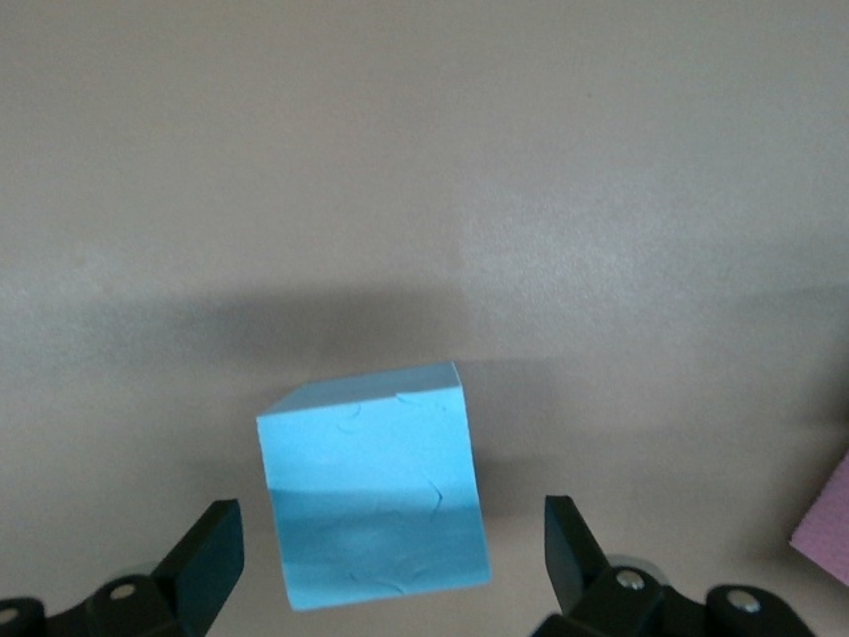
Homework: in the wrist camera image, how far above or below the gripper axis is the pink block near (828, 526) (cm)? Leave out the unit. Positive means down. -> 2.3
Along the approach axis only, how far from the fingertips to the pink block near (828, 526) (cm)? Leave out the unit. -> 2.8
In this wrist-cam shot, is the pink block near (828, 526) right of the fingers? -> yep
